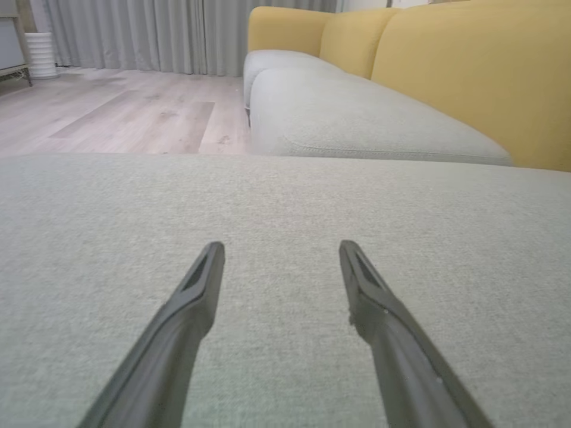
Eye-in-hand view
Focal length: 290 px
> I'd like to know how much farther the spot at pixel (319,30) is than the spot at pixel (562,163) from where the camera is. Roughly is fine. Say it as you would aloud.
one hundred seventy-six centimetres
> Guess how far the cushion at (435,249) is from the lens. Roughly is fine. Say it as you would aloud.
twenty-three centimetres
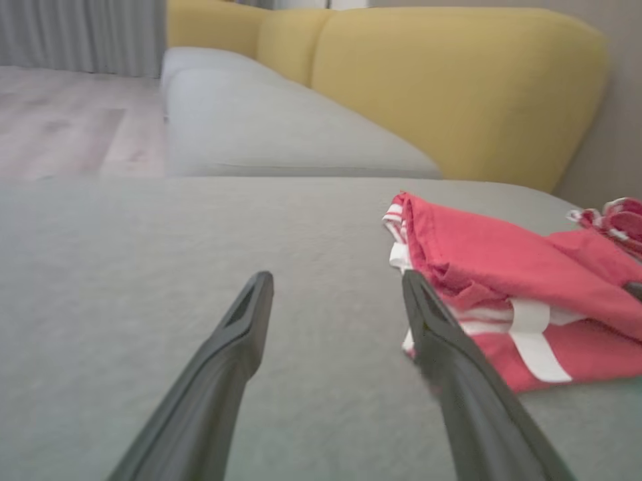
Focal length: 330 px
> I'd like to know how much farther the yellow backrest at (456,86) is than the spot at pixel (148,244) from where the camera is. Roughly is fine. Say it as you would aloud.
fifty-two centimetres
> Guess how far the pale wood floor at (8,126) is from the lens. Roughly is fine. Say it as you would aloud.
one hundred forty-six centimetres
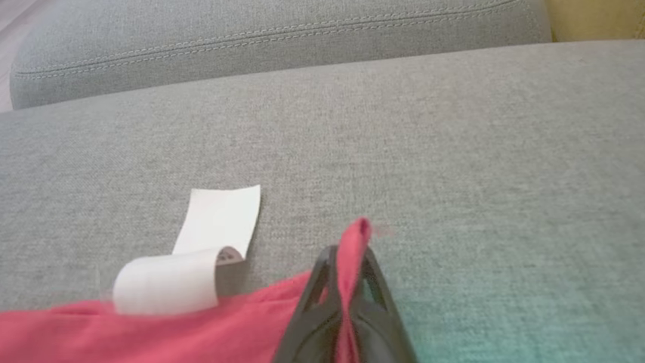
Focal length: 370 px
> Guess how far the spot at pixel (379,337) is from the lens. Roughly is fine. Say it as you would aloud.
seven centimetres
